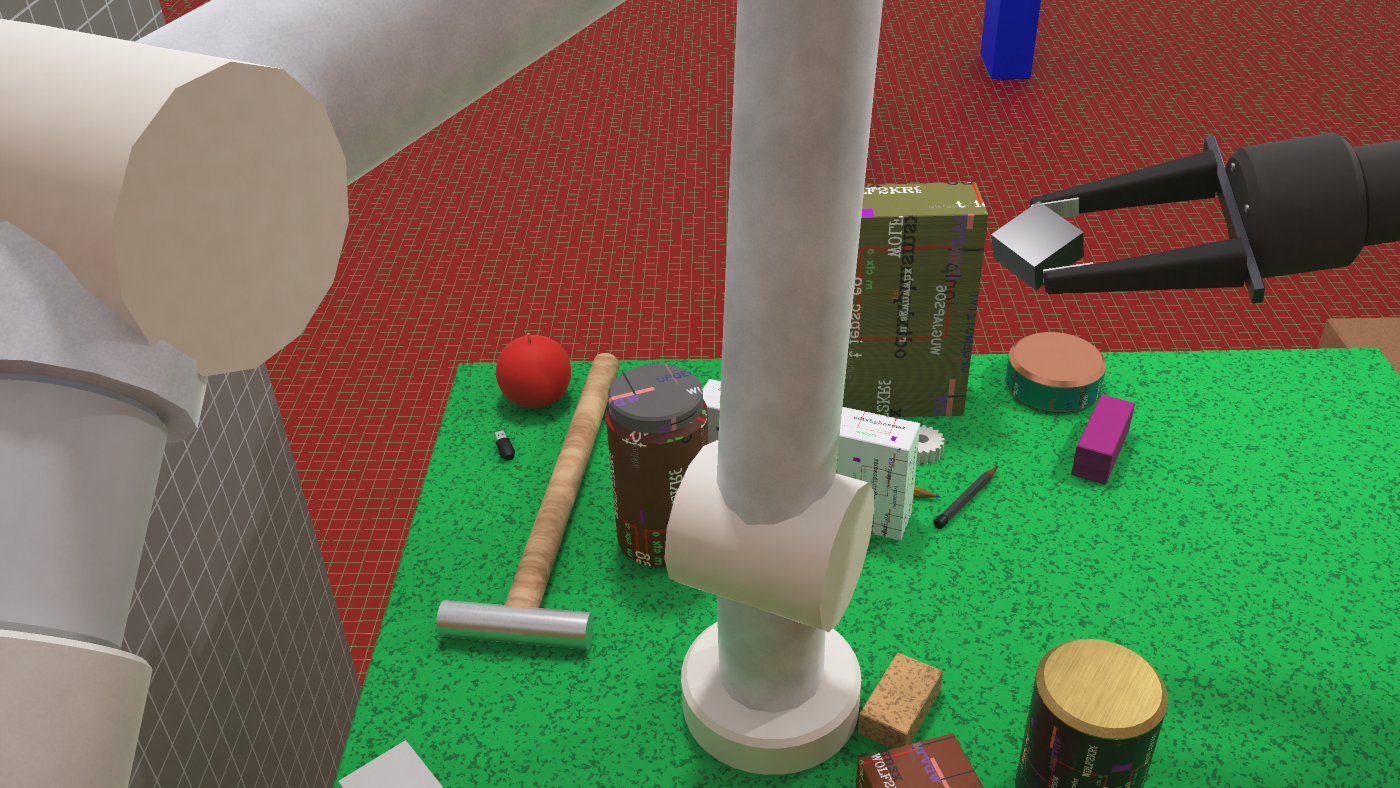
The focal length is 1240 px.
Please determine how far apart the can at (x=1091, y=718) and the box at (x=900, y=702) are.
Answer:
15.3 centimeters
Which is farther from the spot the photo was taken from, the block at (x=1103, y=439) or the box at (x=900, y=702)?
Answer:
the block
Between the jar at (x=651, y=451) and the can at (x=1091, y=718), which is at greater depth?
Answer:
the jar
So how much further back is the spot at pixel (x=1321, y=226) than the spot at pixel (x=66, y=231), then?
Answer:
35.2 centimeters
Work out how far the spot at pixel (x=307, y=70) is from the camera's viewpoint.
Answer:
37.8 centimeters
